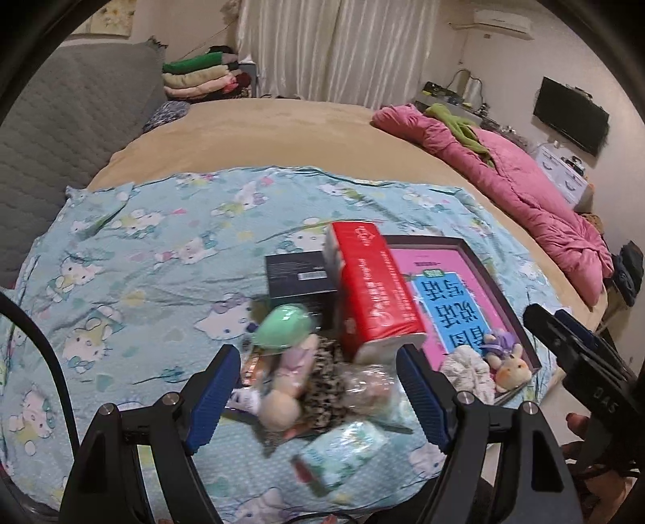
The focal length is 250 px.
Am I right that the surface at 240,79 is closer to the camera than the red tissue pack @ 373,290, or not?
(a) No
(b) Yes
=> a
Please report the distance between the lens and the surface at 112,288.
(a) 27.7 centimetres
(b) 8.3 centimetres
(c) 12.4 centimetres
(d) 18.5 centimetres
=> a
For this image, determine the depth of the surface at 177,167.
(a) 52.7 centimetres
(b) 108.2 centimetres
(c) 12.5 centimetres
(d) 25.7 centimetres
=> a
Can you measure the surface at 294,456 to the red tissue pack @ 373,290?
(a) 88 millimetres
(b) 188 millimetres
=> b
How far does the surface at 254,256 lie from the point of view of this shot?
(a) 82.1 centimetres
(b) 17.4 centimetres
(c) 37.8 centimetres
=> c
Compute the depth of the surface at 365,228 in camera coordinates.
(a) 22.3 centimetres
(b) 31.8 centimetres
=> b
